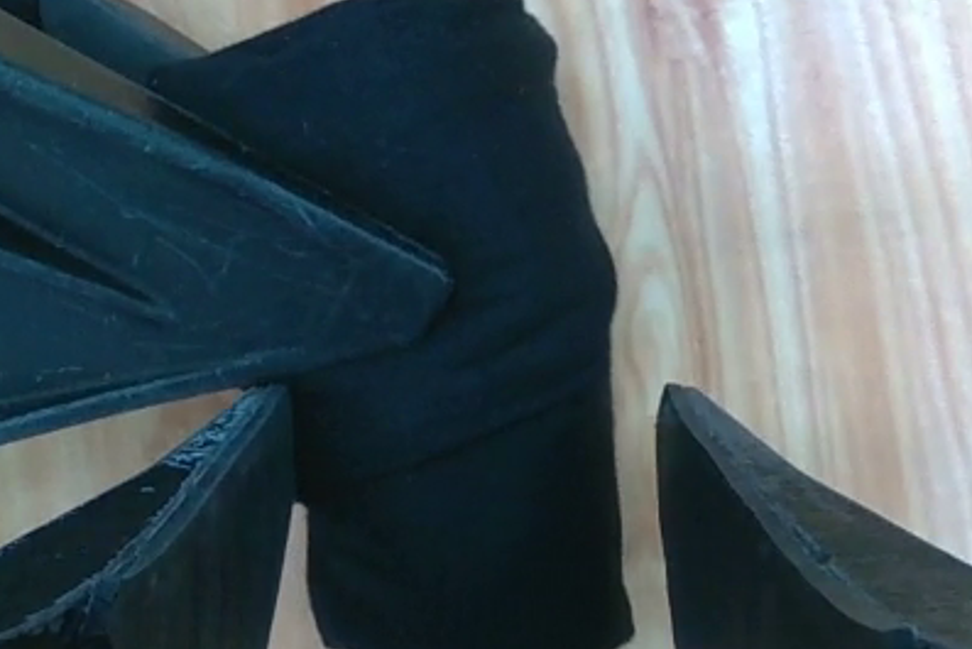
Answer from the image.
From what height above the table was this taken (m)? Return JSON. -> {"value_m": 0.168}
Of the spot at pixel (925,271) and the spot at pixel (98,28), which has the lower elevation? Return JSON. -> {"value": "spot at pixel (925,271)"}
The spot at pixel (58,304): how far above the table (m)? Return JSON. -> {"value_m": 0.059}
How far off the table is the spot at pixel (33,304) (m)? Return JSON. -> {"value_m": 0.060}
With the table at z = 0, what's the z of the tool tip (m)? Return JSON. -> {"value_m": 0.026}
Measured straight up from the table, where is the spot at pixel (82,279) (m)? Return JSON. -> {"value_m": 0.060}
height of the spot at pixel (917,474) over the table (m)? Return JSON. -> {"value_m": 0.000}
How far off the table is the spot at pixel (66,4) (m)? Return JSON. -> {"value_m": 0.036}
